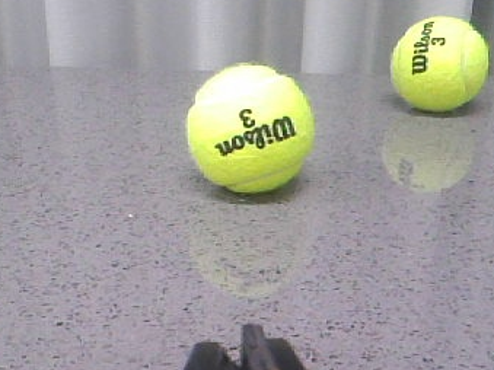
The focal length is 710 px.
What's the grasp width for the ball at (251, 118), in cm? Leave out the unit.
6.6
